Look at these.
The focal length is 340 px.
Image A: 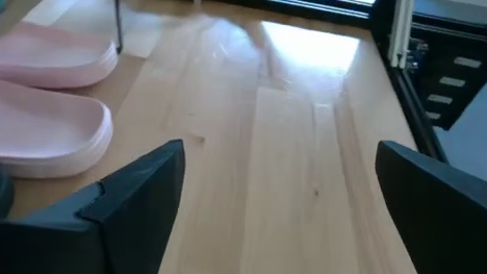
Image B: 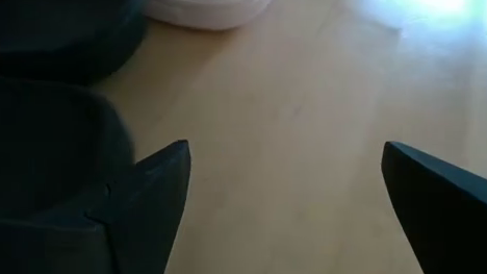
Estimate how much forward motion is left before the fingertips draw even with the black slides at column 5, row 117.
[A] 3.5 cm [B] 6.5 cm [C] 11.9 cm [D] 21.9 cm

A

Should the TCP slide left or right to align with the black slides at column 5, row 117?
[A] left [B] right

A

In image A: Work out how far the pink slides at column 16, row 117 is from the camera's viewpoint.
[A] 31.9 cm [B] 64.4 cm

A

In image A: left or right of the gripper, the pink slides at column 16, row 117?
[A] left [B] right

A

